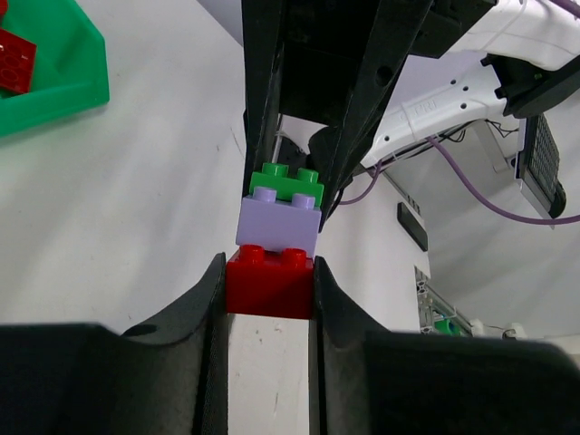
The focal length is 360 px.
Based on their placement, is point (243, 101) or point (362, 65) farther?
point (243, 101)

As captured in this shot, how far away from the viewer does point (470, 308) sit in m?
1.567

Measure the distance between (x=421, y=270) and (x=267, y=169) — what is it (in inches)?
34.72

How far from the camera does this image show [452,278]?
143.6 cm

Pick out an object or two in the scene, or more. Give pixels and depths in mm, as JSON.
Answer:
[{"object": "lavender brick", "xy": [279, 222], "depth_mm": 139}, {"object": "red brick", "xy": [14, 59], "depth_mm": 323}]

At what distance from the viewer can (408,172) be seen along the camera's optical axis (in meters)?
1.048

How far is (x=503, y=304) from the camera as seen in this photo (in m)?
1.489

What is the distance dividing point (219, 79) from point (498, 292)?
139.4 centimetres

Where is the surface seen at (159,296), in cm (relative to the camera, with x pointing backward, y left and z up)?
(-37.5, 13.7, -8.2)

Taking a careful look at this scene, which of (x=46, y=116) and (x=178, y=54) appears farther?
(x=178, y=54)

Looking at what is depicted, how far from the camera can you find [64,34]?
343 millimetres

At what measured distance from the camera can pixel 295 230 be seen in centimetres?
14.0

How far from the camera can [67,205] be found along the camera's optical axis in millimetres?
337

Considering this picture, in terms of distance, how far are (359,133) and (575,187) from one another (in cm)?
108.7

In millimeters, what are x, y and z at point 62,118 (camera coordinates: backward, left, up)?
(-364, 234, 105)

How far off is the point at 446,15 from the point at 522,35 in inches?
5.76

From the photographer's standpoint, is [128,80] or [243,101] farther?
[243,101]

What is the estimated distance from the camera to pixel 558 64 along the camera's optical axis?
37.5 centimetres
